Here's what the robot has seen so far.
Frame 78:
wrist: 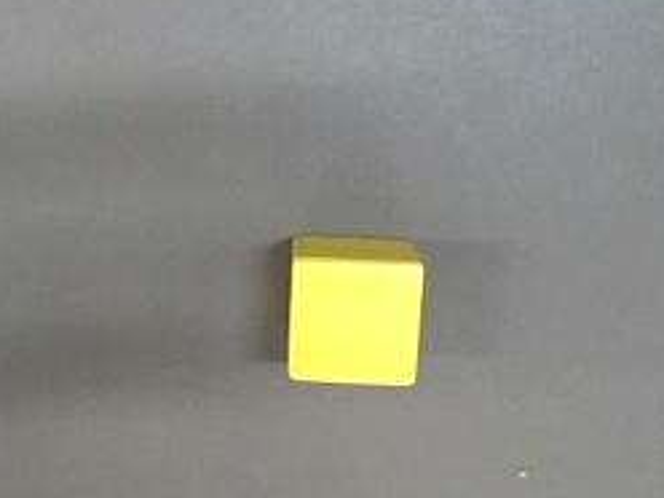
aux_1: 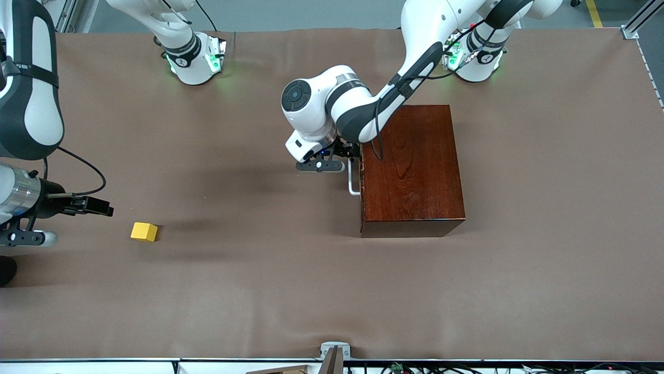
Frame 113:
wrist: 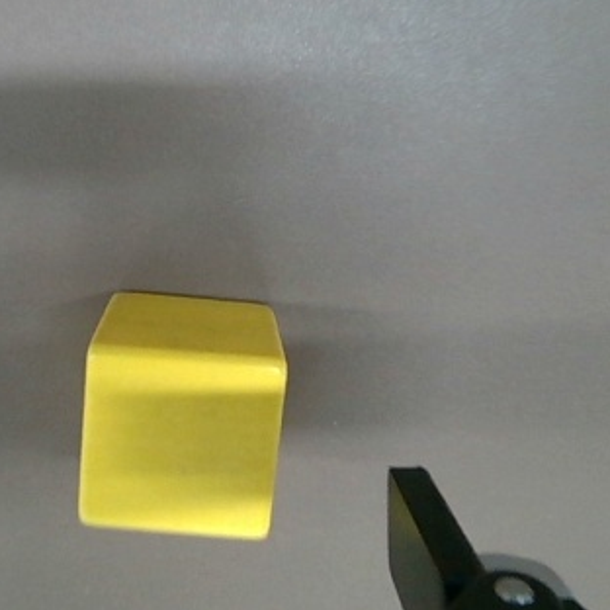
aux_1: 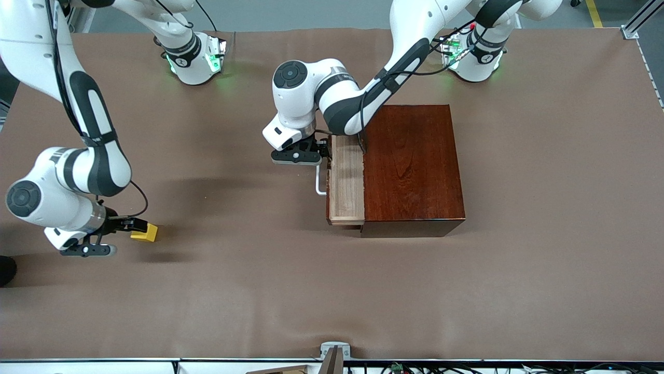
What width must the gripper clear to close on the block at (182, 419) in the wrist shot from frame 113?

around 0.051 m

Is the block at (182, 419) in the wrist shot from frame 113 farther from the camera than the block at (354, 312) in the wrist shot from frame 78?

no

